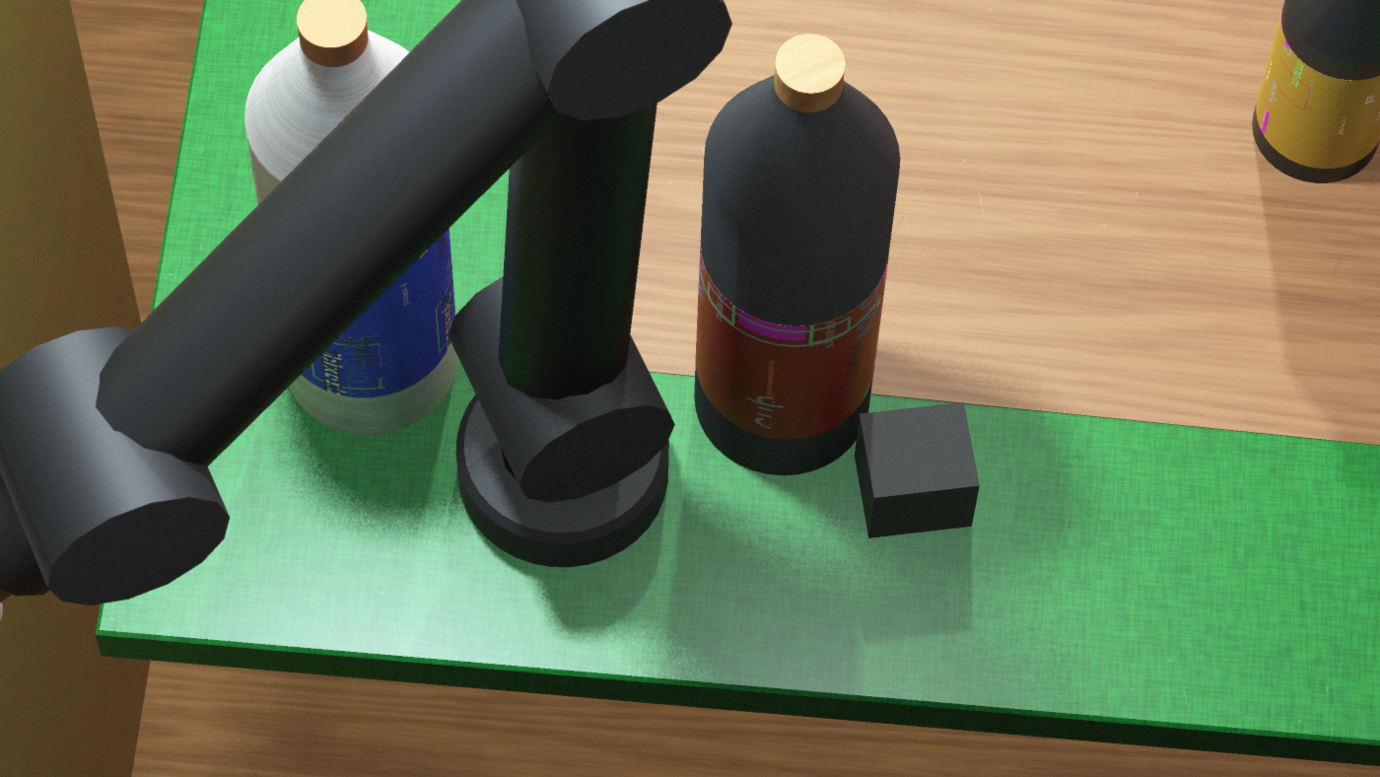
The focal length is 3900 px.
I want to know how far the block @ (916,469) is from the camera. Measure in feet.
Answer: 6.2
Is it the case that point (501,207) lies farther from the camera than point (570,182)?
Answer: yes
From the block @ (916,469), how far is the bottle @ (793,262)? Measure in feet.
Answer: 0.6
Depth reading at the bottle @ (793,262)? Measure in feet.
Answer: 5.7
Can you measure point (515,512) to point (570,182)? Measure in feet.
Answer: 1.0
What's the z-distance of point (632,238) from the camera? Measure in feet.
Answer: 5.6
